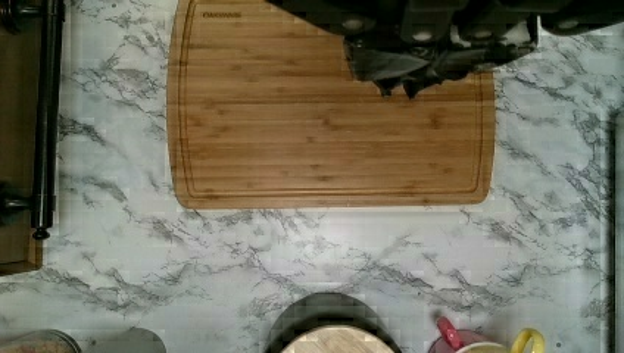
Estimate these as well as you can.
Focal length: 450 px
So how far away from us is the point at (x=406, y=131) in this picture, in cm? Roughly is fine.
Looks like 59 centimeters.
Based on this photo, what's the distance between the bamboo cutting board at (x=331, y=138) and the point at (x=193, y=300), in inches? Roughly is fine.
Roughly 11 inches in a straight line.
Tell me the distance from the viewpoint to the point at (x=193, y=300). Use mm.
Looks like 578 millimeters.
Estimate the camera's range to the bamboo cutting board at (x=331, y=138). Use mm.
It's 582 millimeters away.
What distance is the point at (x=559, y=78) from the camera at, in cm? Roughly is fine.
Roughly 62 centimeters from the viewpoint.
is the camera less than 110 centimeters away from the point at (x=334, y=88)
Yep
